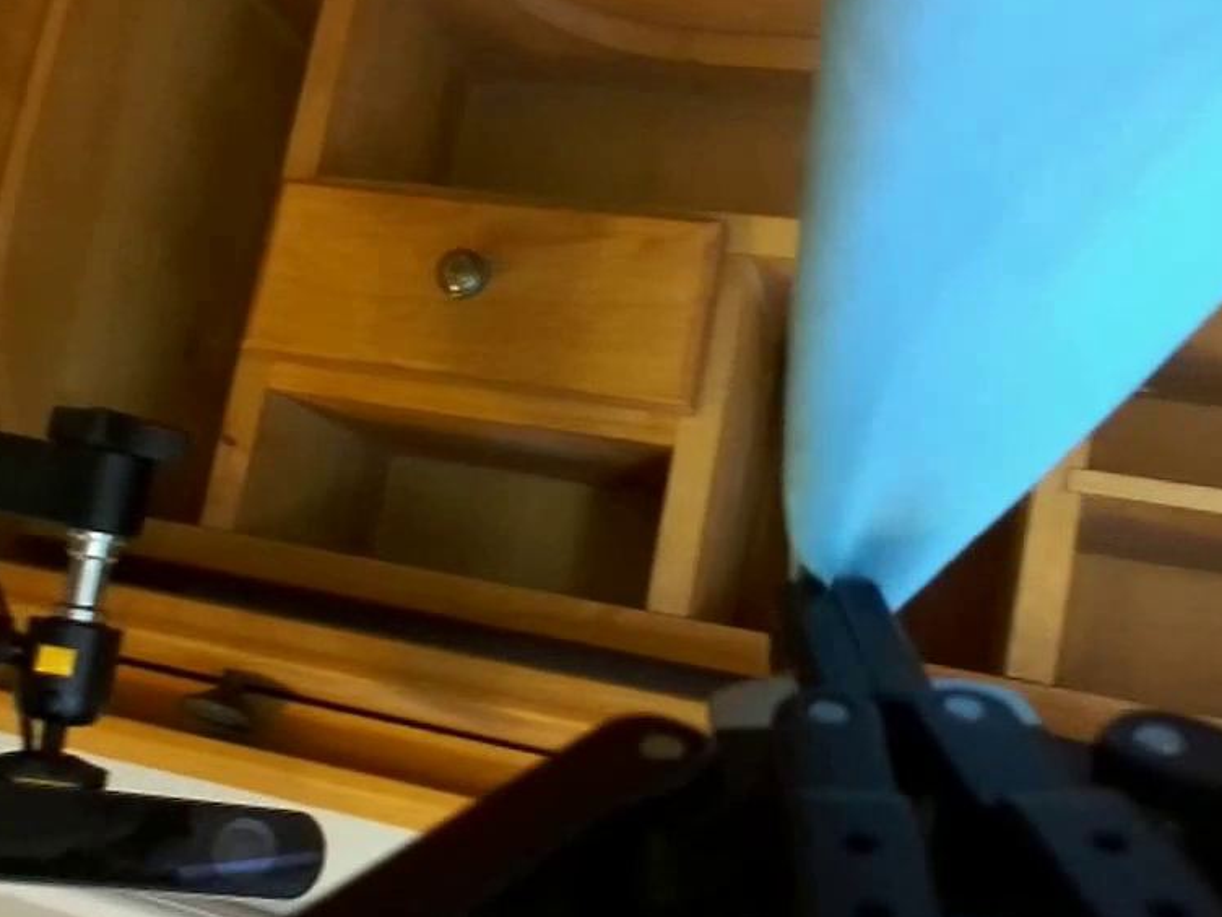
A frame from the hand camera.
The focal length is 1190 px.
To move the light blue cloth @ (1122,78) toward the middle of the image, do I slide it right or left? left
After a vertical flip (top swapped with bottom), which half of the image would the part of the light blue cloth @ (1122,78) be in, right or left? right
